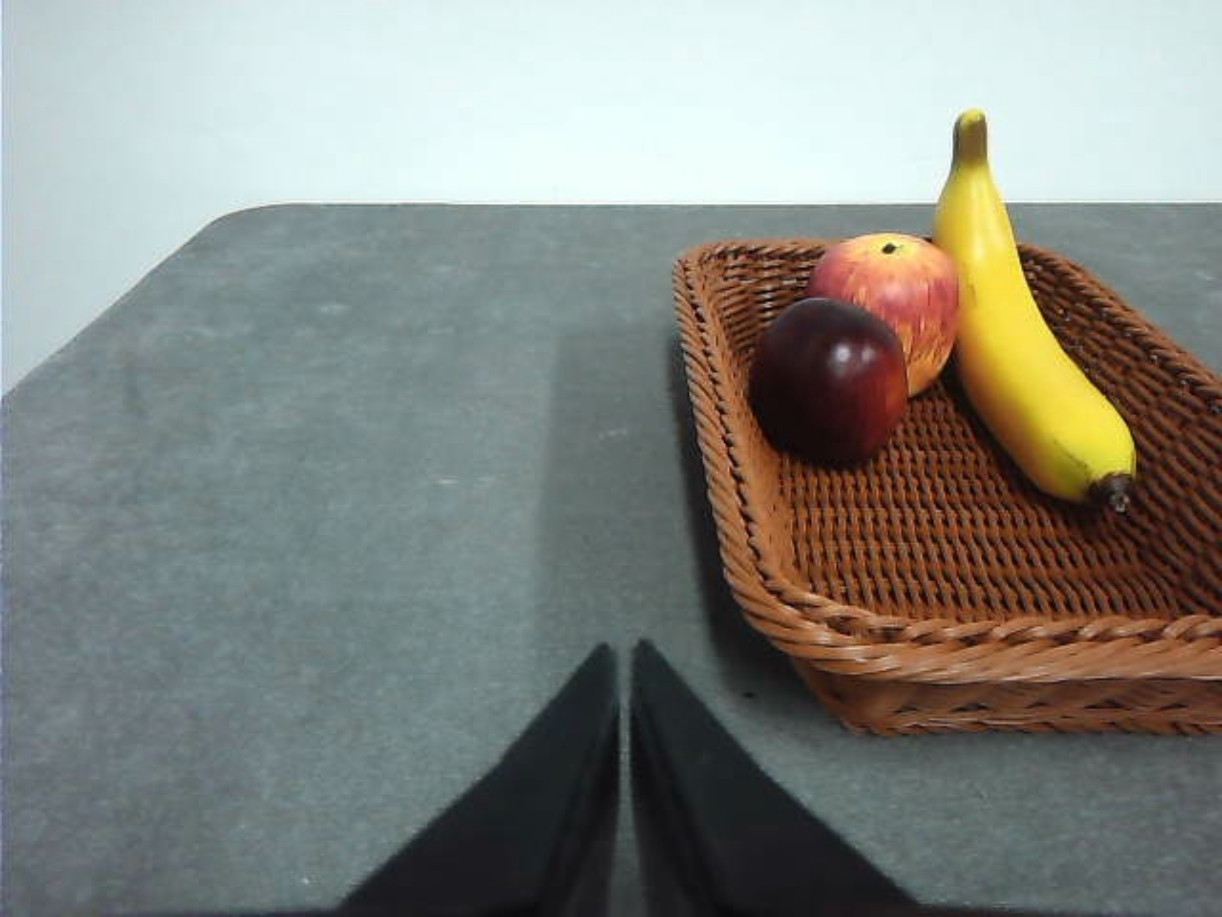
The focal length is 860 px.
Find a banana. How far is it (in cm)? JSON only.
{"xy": [1037, 402], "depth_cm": 33.9}
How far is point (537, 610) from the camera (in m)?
0.301
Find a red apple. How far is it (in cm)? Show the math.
Pixel: (902, 277)
Edges: (841, 240), (951, 349)
Size in the image = sqrt((951 - 841)^2 + (349 - 240)^2) = 155 px
Physical size: about 6.9 cm
Distance from the camera = focal length * physical size / size in the image = 860 * 6.9 / 155 = 38.3 cm
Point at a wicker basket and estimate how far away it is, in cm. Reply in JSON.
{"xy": [936, 593], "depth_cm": 29.7}
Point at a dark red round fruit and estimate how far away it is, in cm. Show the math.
Pixel: (829, 377)
Edges: (804, 456), (854, 306)
Size in the image = sqrt((854 - 804)^2 + (456 - 306)^2) = 158 px
Physical size: about 6.3 cm
Distance from the camera = focal length * physical size / size in the image = 860 * 6.3 / 158 = 34.3 cm
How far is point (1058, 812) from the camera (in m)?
0.236
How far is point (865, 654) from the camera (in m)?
0.207
